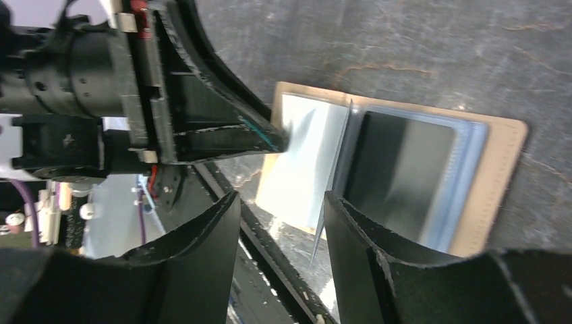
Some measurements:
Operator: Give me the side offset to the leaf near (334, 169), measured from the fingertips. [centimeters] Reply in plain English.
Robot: With respect to the gripper tips, the lateral displacement of the leaf near (334, 169) is 3.5 centimeters right.
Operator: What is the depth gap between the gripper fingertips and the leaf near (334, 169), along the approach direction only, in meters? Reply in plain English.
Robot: In the gripper's forward direction, the gap from the tips to the leaf near (334, 169) measures 0.039 meters.
